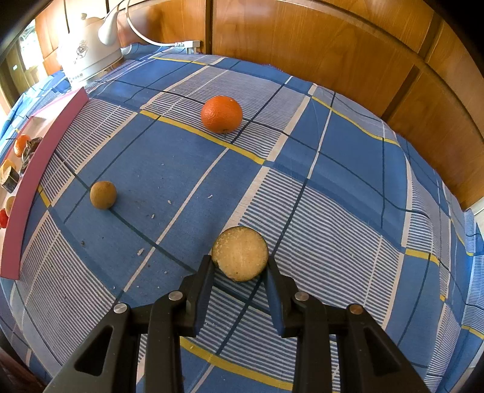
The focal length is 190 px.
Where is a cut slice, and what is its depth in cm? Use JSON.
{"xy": [239, 254], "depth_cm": 10.3}
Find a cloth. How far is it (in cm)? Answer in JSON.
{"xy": [332, 181], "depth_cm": 15.8}
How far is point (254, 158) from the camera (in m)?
0.160
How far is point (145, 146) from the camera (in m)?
0.158
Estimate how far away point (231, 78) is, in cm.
22.0
